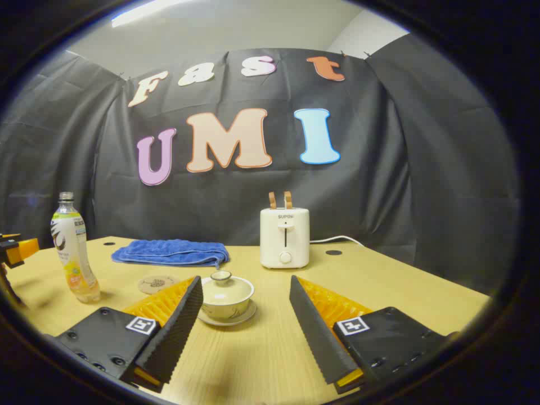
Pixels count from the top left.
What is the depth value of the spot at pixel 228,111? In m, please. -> 0.780 metres
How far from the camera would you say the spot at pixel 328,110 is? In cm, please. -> 74.9 centimetres
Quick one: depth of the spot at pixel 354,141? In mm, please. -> 715 millimetres
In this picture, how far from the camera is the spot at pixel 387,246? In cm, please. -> 66.6 centimetres
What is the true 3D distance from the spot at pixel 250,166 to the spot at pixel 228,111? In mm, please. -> 356 millimetres
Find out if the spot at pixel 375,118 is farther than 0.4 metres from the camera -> Yes
